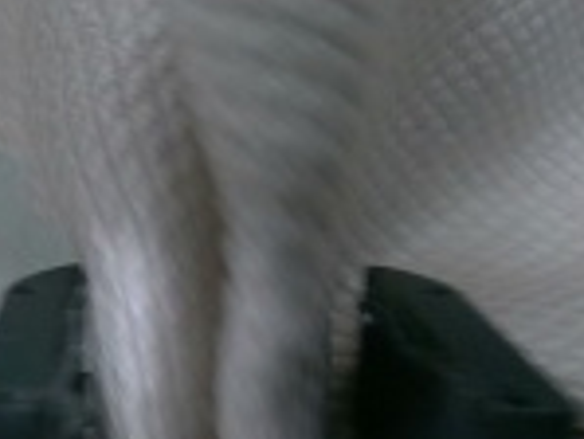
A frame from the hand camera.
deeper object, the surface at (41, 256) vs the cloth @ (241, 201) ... surface at (41, 256)
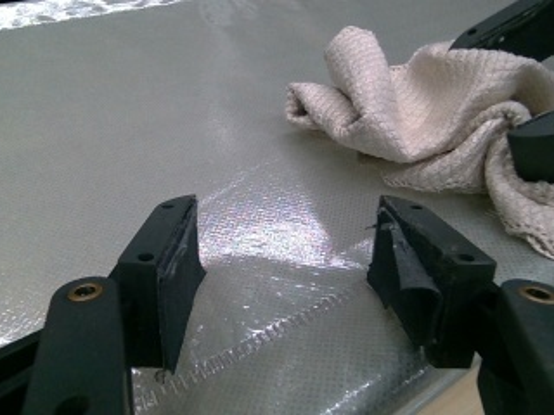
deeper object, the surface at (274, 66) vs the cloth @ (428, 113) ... surface at (274, 66)
